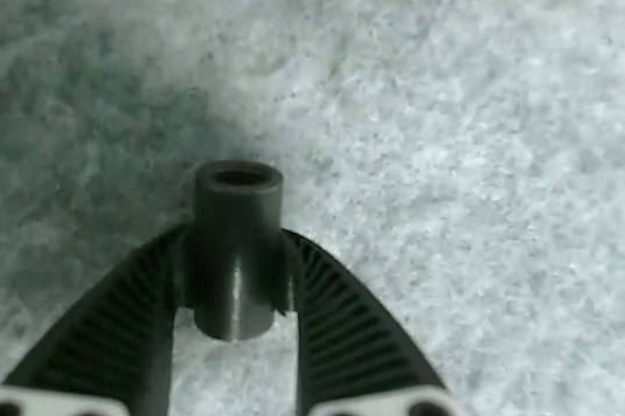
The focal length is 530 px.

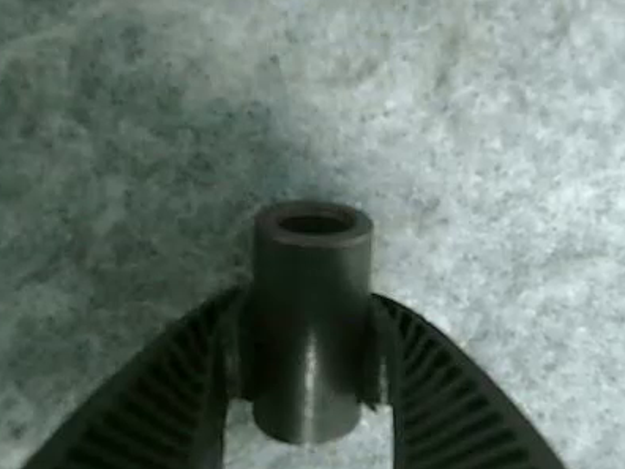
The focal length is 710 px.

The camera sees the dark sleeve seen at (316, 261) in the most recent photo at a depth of 4 inches.
